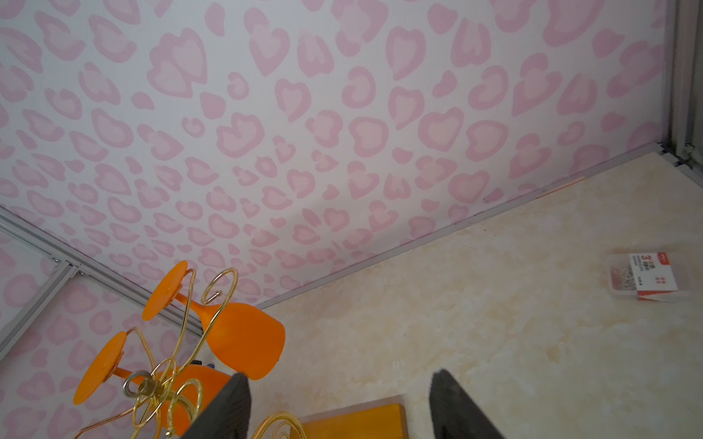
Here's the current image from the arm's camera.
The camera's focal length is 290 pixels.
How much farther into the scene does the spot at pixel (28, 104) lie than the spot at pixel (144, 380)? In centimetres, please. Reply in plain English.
Relative to the spot at pixel (144, 380), the spot at pixel (28, 104) is further back by 22.9 centimeters.
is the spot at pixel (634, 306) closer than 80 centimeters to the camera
yes
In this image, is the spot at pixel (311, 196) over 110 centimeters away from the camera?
no
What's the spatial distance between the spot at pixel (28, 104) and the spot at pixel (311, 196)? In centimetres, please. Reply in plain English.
The direct distance between the spot at pixel (28, 104) and the spot at pixel (311, 196) works out to 51.9 centimeters.
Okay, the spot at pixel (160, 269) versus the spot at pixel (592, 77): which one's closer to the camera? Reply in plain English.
Checking the spot at pixel (160, 269) against the spot at pixel (592, 77), the one with less depth is the spot at pixel (592, 77).
